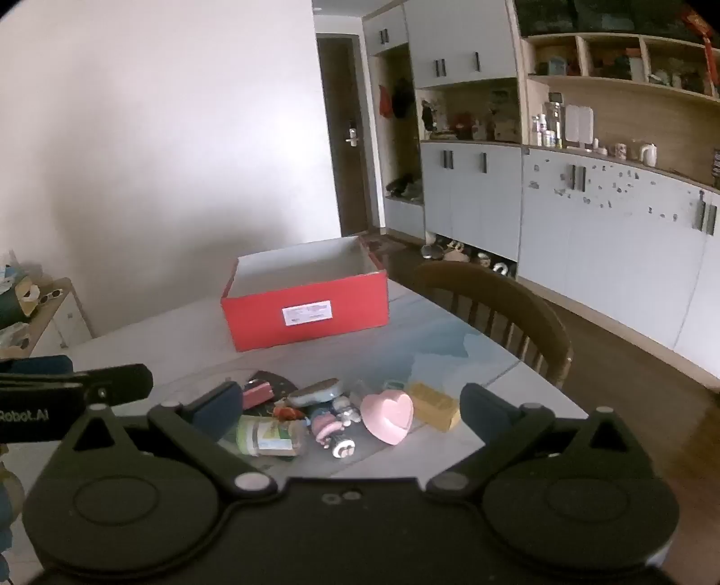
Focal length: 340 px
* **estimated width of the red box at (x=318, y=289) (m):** 0.268
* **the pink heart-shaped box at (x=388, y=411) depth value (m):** 0.344
